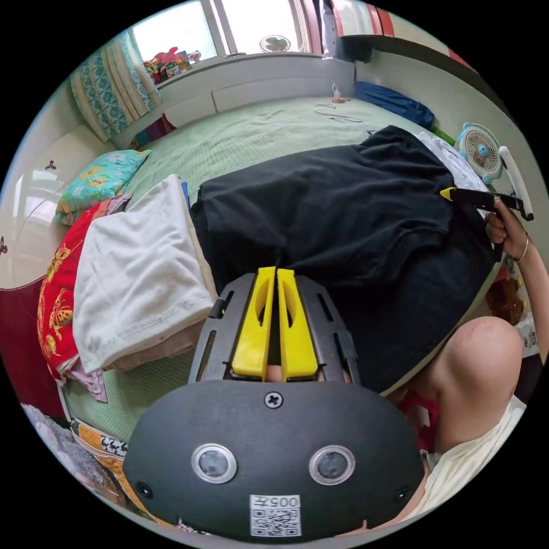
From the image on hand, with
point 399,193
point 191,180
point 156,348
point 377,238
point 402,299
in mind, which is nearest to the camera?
point 156,348

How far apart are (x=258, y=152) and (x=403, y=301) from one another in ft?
1.629

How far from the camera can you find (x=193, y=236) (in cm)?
22.1

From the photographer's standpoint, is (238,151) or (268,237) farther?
(238,151)

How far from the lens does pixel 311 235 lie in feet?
0.760

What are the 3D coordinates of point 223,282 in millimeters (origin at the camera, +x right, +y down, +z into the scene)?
(-71, 8, 208)

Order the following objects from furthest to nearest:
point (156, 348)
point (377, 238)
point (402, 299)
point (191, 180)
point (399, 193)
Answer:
point (191, 180) > point (399, 193) > point (377, 238) > point (402, 299) > point (156, 348)

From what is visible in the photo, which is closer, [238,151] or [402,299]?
[402,299]

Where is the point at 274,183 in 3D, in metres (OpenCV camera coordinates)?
(-0.005, -0.168, 0.260)

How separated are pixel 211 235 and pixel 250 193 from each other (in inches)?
3.91

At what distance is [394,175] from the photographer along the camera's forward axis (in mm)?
282

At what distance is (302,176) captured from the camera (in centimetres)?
28.5

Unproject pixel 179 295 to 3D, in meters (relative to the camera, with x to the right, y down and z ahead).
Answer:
(-0.111, 0.021, 0.163)

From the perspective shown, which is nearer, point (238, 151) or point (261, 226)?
point (261, 226)

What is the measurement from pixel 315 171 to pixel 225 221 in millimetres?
232

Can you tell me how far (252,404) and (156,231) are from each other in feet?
0.906

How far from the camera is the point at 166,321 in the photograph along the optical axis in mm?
156

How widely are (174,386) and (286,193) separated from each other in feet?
1.233

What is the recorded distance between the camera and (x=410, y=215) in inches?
9.68

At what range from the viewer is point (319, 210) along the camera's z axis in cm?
25.4

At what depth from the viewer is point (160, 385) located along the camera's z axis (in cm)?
19.0

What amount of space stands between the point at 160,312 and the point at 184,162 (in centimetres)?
60.4

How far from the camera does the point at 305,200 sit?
26.1 cm
